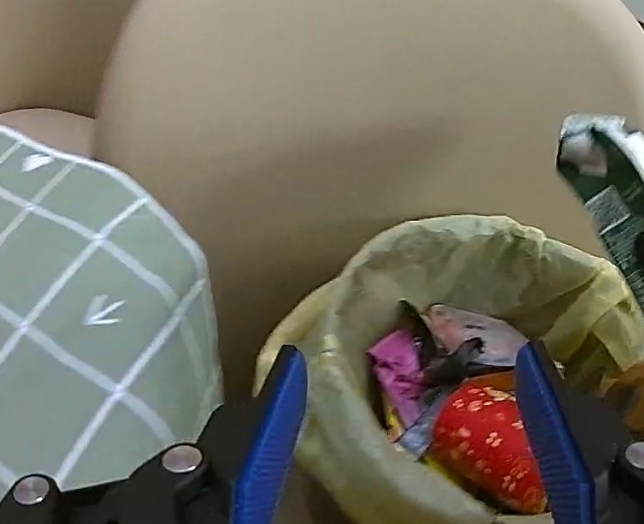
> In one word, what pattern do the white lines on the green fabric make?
Grid
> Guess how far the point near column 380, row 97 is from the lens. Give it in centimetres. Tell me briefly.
It's 29.7 cm away.
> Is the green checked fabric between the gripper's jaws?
No, it's off to the left.
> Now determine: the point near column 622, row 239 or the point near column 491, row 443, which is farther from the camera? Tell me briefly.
My answer is the point near column 491, row 443.
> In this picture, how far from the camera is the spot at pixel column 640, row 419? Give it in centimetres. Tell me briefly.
It's about 24.8 cm away.
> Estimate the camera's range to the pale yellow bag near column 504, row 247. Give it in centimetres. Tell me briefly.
I'd say 34.5 cm.
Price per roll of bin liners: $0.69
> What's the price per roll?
$0.69
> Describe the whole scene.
A gripper with blue-padded jaws reaches toward a bin lined with a pale yellow bag and holding crumpled wrappers and other colourful items. Green fabric with white lines and an arrow is on the left, and a dark green packet is at the right edge. A smooth beige surface fills the background.
